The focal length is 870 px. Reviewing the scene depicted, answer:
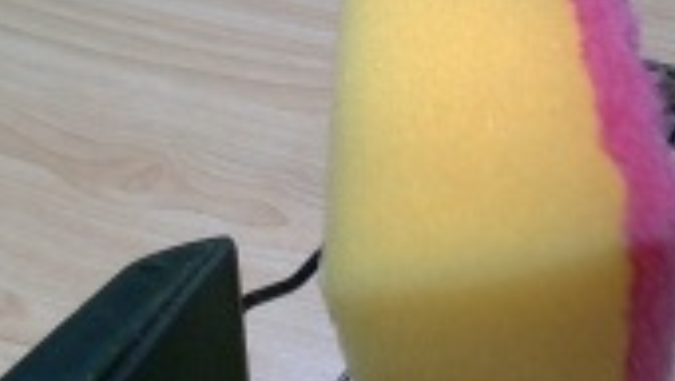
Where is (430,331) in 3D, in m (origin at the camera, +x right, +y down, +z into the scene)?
(0.008, 0.011, 0.069)

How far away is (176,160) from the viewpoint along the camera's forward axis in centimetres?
31.1

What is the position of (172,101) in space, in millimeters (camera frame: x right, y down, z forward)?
(-58, -32, 336)

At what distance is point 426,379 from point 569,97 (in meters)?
0.028

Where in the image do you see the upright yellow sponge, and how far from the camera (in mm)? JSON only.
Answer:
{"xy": [506, 244], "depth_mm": 65}

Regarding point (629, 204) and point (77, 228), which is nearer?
point (629, 204)

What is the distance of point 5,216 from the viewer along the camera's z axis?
1.013 feet

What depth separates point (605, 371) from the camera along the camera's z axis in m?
0.073

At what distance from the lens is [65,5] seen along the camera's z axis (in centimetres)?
40.1

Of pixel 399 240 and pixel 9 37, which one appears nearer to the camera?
pixel 399 240

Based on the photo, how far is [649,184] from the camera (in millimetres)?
66

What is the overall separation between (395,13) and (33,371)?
0.047 m

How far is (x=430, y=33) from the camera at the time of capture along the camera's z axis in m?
0.085

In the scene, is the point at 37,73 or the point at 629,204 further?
the point at 37,73

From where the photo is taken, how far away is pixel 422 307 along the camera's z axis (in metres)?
0.067

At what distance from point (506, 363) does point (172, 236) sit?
0.223m

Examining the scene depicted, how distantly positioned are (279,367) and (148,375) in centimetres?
16.4

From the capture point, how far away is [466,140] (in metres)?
0.074
